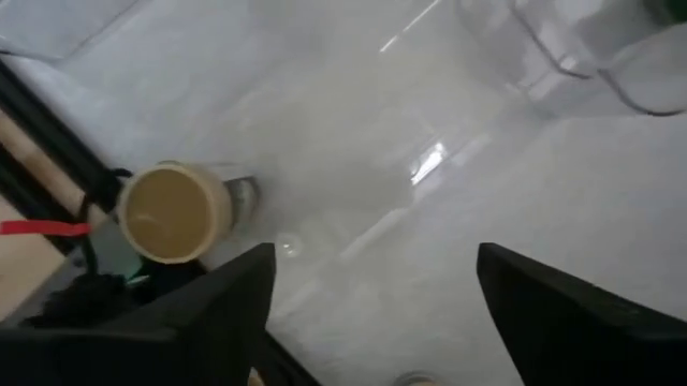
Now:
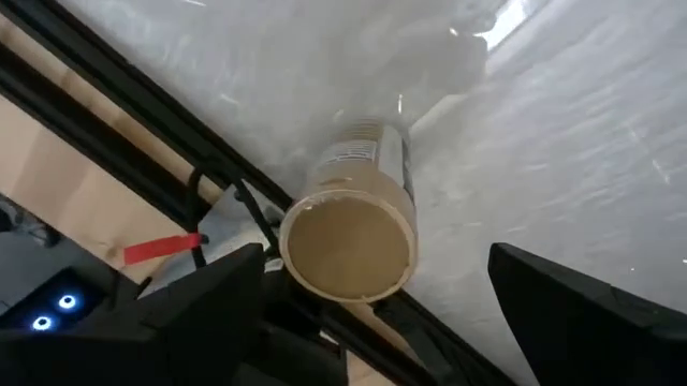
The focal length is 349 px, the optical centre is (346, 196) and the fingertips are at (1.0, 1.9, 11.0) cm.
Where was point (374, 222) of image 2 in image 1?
[190, 194]
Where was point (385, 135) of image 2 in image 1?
[232, 167]
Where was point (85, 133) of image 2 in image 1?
out of view
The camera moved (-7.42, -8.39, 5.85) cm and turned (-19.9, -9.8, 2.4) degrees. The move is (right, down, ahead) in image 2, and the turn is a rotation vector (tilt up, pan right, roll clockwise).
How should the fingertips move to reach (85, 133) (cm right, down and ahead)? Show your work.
Same point in image 1: out of view, so can't triangulate
Depth ≈ 25.2 cm
Right of the camera ≈ -19.1 cm
Down from the camera ≈ -4.6 cm
Offset = (right, down, depth) − fingertips = (-19.1, -4.6, 25.2) − (1.0, 1.9, 11.0) = (-20.1, -6.5, 14.2) cm
Would closing now pinch that exact spot? no
